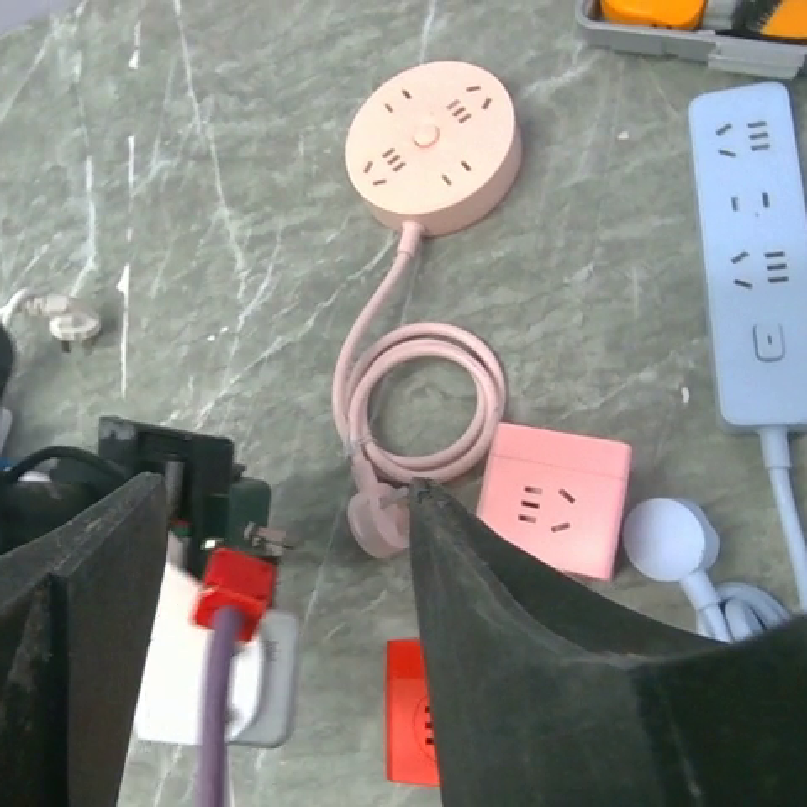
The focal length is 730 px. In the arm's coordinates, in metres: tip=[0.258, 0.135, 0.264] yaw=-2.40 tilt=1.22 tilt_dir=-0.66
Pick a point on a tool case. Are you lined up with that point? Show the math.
Tool case: pixel (767, 59)
Where the gripper would land if lowered straight down: (512, 576)
Error right in the picture ≈ 0.151 m
Error up in the picture ≈ 0.243 m
Picture right, in the arm's axes = (cos(yaw), sin(yaw)) = (cos(-2.40), sin(-2.40)) = (-0.737, -0.675)
Picture up, in the arm's axes = (-sin(yaw), cos(yaw)) = (0.675, -0.737)
Move = error right × picture right + error up × picture up = 0.151 × (-0.737, -0.675) + 0.243 × (0.675, -0.737) = (0.053, -0.281) m
Target = tip + move = (0.258, 0.135) + (0.053, -0.281) = (0.311, -0.146) m
Distance to move = √(0.053² + (-0.281)²) = 0.286 m
Lined up (within 0.02 m)? 0.286 ≥ 0.02, so no
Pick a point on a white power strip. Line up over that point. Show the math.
White power strip: pixel (762, 284)
Where the gripper would land if lowered straight down: (512, 576)
Error right in the picture ≈ 0.128 m
Error up in the picture ≈ 0.125 m
Picture right, in the arm's axes = (cos(yaw), sin(yaw)) = (cos(-2.40), sin(-2.40)) = (-0.737, -0.675)
Picture up, in the arm's axes = (-sin(yaw), cos(yaw)) = (0.675, -0.737)
Move = error right × picture right + error up × picture up = 0.128 × (-0.737, -0.675) + 0.125 × (0.675, -0.737) = (-0.010, -0.179) m
Target = tip + move = (0.258, 0.135) + (-0.010, -0.179) = (0.248, -0.044) m
Distance to move = √((-0.010)² + (-0.179)²) = 0.179 m
Lined up to begin with (within 0.02 m)? 0.179 ≥ 0.02, so no
